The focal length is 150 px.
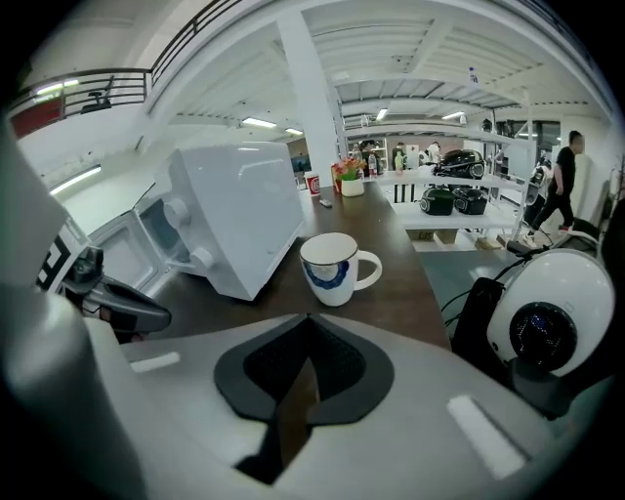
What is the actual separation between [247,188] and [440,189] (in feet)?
5.618

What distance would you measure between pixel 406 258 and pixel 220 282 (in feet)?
1.136

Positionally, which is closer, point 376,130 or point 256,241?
point 256,241

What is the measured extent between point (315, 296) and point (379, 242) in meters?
0.198

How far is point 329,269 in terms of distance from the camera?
0.160 metres

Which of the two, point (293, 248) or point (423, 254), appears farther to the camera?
point (423, 254)

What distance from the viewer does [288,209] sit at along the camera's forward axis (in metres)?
0.342

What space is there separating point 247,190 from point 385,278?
270 mm

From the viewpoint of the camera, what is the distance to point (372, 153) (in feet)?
3.436

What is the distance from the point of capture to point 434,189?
115.4 cm

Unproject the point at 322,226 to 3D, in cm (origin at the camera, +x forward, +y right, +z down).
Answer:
(46.1, 3.6, -6.3)

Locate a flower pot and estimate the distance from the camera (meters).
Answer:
(346, 186), 0.674 meters

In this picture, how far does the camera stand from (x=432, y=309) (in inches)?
6.47

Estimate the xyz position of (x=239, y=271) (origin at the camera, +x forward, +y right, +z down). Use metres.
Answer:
(0.201, -0.105, 0.038)

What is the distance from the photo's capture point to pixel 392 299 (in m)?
0.198

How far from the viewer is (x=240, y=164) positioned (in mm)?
196

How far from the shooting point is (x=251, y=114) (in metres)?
2.644

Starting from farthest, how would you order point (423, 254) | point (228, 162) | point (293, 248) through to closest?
point (423, 254) → point (293, 248) → point (228, 162)
